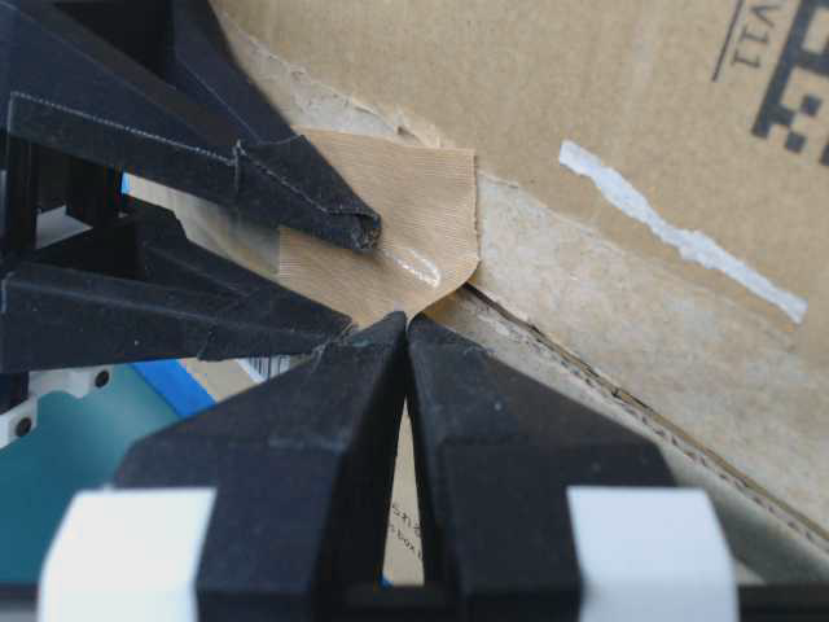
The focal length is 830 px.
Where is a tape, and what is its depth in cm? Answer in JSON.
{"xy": [400, 222], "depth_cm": 15.7}
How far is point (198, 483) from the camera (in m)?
0.068
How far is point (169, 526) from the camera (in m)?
0.064
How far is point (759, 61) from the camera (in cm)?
9.9
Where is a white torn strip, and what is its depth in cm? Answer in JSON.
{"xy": [674, 235], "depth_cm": 11.5}
